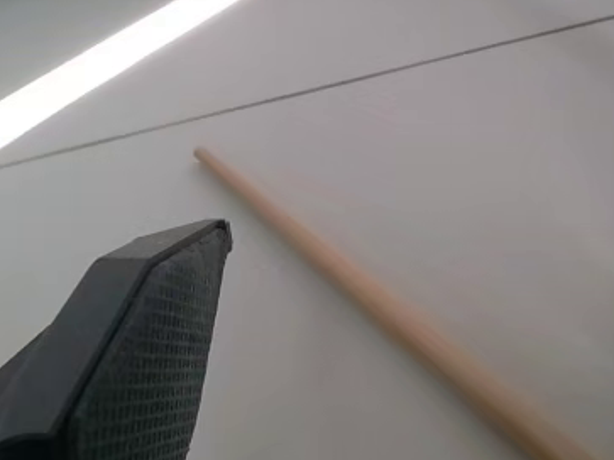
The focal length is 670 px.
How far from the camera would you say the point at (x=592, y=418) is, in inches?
5.1 inches
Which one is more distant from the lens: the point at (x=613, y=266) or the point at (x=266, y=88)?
The point at (x=266, y=88)
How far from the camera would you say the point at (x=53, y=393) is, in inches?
2.5 inches
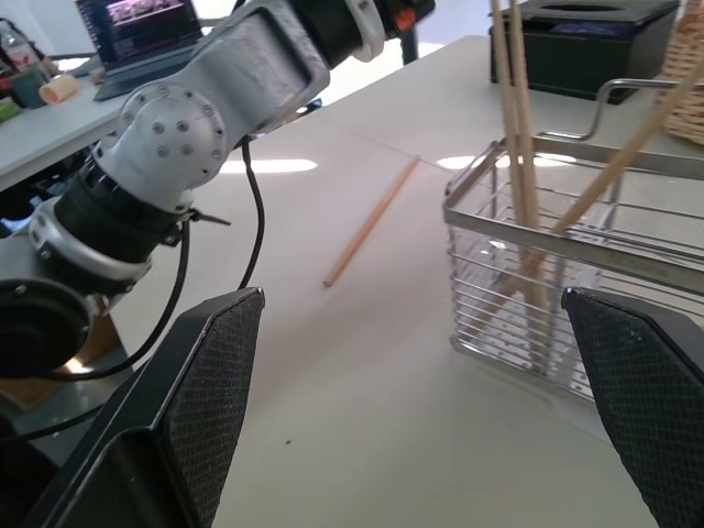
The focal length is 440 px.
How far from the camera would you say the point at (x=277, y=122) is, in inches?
9.1 inches
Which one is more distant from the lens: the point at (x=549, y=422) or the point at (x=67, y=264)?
The point at (x=549, y=422)
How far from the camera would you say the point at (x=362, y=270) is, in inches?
15.8 inches
